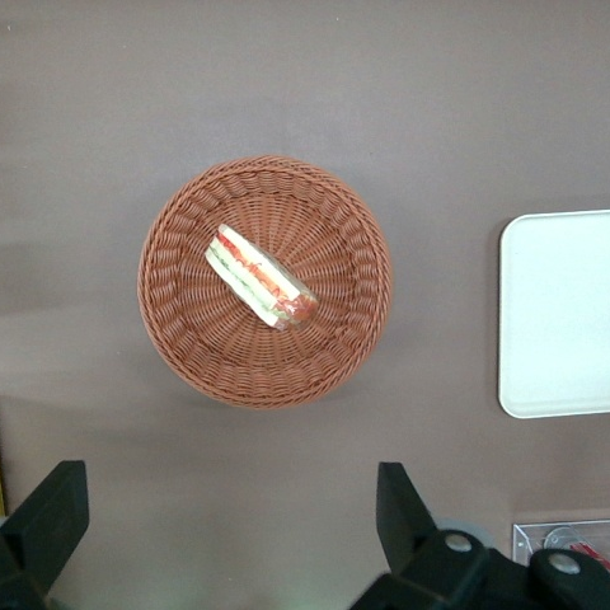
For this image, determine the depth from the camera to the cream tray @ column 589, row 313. approximately 63.2 cm
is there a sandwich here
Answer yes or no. yes
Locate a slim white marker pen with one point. I can't answer that: there isn't a slim white marker pen in the photo.
